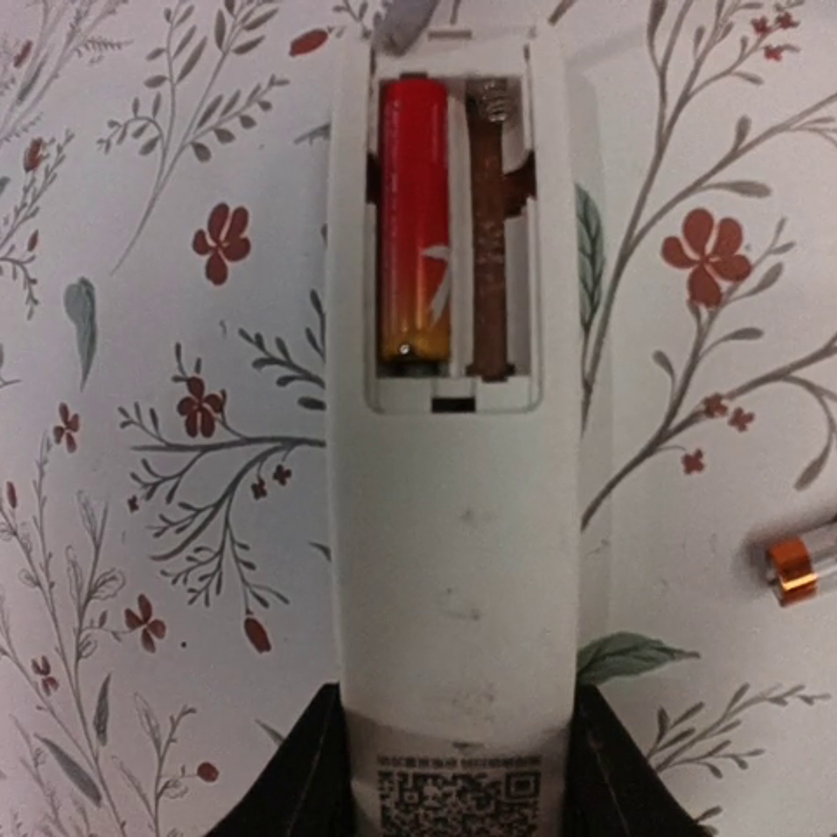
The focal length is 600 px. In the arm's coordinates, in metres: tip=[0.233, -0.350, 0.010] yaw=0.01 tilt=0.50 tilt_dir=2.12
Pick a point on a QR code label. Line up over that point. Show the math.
QR code label: pixel (490, 797)
Spot straight below the gripper: (472, 687)
Error right in the picture ≈ 0.012 m
Error up in the picture ≈ 0.005 m (measured in the arm's xy plane; from this camera angle, the point appears below the landing spot)
Picture right, in the arm's axes = (cos(yaw), sin(yaw)) = (cos(0.01), sin(0.01)) = (1.000, 0.010)
Picture up, in the arm's axes = (-sin(yaw), cos(yaw)) = (-0.010, 1.000)
Move = error right × picture right + error up × picture up = 0.012 × (1.000, 0.010) + 0.005 × (-0.010, 1.000) = (0.012, 0.005) m
Goal = tip + move = (0.233, -0.350) + (0.012, 0.005) = (0.245, -0.345) m
Length of the move = √(0.012² + 0.005²) = 0.013 m
Lined up before moving (within 0.02 m)? 0.013 < 0.02, so yes
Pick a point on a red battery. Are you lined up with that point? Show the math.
Red battery: pixel (414, 286)
Spot straight below the gripper: (472, 687)
Error right in the picture ≈ -0.002 m
Error up in the picture ≈ 0.069 m
Picture right, in the arm's axes = (cos(yaw), sin(yaw)) = (cos(0.01), sin(0.01)) = (1.000, 0.010)
Picture up, in the arm's axes = (-sin(yaw), cos(yaw)) = (-0.010, 1.000)
Move = error right × picture right + error up × picture up = -0.002 × (1.000, 0.010) + 0.069 × (-0.010, 1.000) = (-0.003, 0.069) m
Goal = tip + move = (0.233, -0.350) + (-0.003, 0.069) = (0.230, -0.281) m
Length of the move = √((-0.003)² + 0.069²) = 0.069 m
Lined up (within 0.02 m)? 0.069 ≥ 0.02, so no
